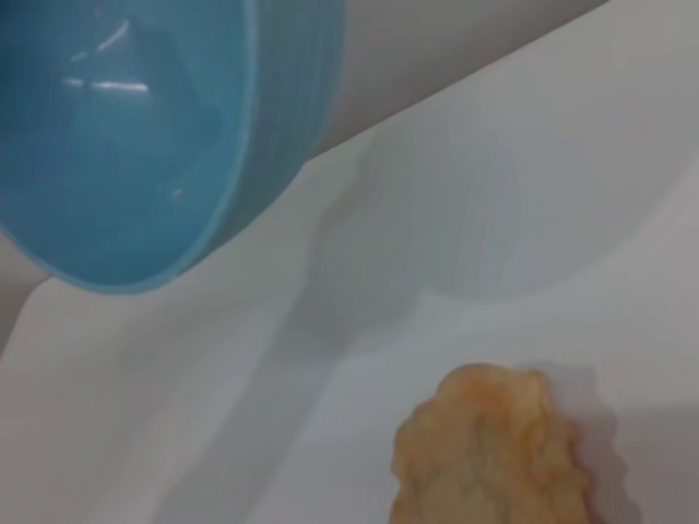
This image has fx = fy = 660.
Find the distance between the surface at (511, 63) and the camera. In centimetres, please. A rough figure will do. Around 36 cm.
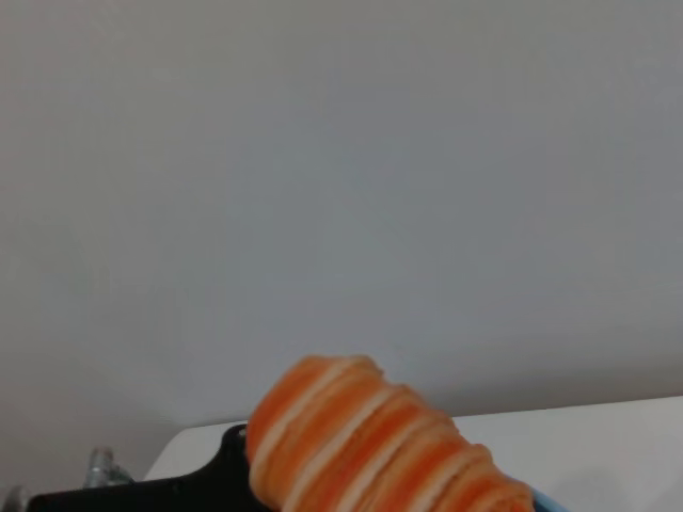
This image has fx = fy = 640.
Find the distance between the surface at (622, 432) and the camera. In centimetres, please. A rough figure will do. Around 43 cm.
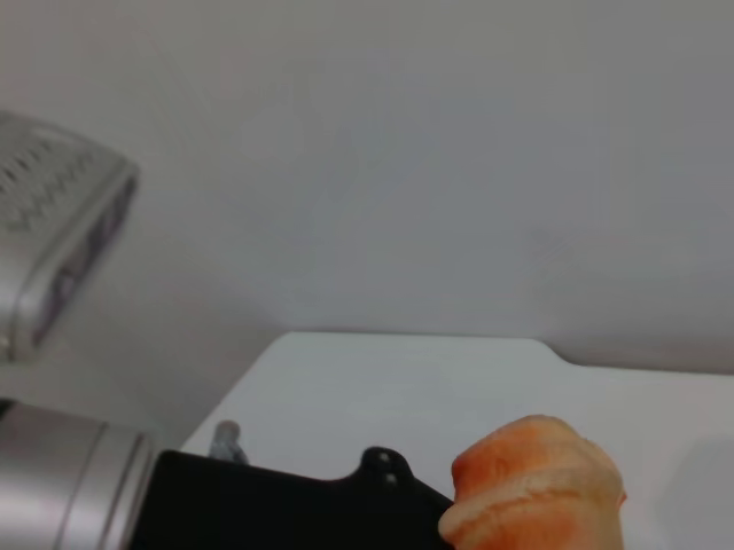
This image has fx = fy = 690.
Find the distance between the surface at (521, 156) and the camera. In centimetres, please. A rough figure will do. Around 40 cm.
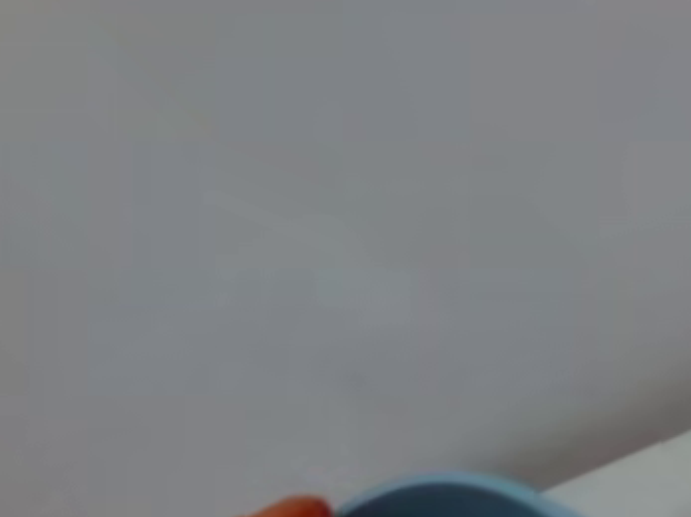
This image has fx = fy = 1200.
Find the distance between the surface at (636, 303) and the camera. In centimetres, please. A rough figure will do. Around 49 cm.
